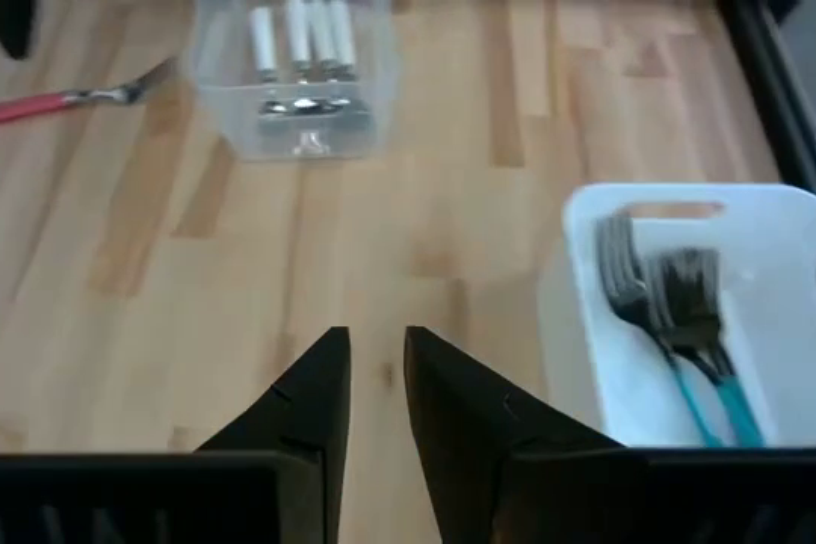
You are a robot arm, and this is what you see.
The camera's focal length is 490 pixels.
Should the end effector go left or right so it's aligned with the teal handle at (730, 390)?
right
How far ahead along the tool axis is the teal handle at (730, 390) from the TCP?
approximately 5.5 inches
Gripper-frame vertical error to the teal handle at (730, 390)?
down 4.2 inches
